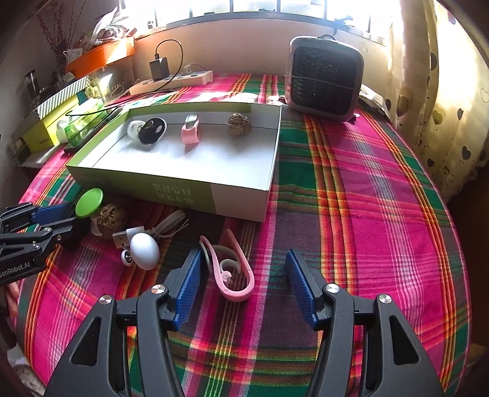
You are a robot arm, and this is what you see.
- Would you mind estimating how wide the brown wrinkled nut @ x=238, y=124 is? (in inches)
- Approximately 1.1 inches.
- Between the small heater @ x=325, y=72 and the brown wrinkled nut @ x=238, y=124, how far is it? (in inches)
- They're about 6.2 inches apart.
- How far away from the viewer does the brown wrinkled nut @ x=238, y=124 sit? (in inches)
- 7.7 inches or so.
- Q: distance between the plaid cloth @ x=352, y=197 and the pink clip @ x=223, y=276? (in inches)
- Looks like 5.4 inches.
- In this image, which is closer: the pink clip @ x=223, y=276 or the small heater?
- Going with the pink clip.
